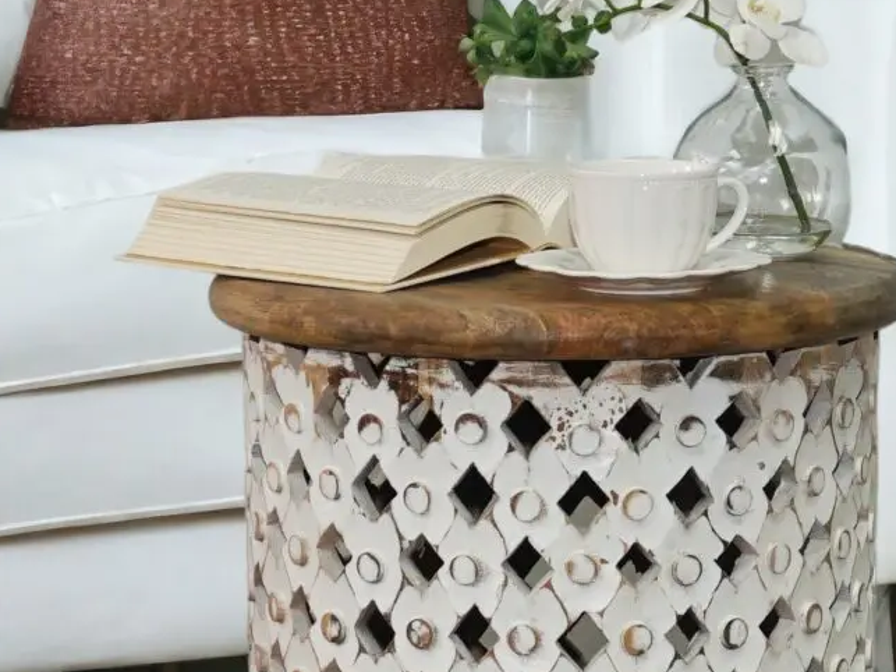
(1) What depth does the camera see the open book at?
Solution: 6.5 ft
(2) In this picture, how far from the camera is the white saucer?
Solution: 6.5 ft
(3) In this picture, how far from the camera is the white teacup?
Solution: 6.5 ft
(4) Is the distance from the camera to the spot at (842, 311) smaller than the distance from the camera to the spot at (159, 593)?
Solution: yes
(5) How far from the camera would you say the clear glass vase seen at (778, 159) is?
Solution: 7.1 ft
